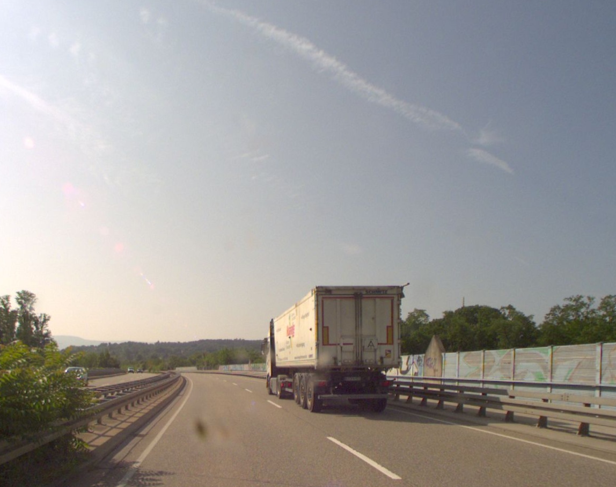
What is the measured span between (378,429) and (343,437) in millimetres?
1816

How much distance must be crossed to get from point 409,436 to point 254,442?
3337 millimetres

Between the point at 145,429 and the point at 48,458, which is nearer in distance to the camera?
the point at 48,458

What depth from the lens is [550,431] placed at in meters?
11.5

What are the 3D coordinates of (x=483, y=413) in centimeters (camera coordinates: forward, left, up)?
(1495, -481, -470)

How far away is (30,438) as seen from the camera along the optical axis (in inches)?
201

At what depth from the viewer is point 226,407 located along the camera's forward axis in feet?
59.1

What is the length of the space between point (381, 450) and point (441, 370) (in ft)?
53.2

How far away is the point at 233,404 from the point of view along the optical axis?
19.3 meters

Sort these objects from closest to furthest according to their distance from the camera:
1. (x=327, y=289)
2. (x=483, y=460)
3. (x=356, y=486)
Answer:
1. (x=356, y=486)
2. (x=483, y=460)
3. (x=327, y=289)

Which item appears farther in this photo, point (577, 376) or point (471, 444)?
point (577, 376)

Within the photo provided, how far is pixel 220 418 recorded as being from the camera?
567 inches

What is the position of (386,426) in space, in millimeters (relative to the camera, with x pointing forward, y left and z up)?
(12524, -1878, -4343)

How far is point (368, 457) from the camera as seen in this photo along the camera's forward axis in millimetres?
8211

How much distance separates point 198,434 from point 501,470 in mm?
6168

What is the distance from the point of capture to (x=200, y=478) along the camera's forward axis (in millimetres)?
6455

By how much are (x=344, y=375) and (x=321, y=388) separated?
0.78 m

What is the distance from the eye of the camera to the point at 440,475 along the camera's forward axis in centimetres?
703

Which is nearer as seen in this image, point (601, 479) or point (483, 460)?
point (601, 479)

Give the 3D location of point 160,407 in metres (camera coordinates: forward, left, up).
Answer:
(17.05, 5.15, -5.54)

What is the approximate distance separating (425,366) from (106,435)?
19151mm

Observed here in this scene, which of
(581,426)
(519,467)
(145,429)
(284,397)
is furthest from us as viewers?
(284,397)

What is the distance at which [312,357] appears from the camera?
52.9 feet
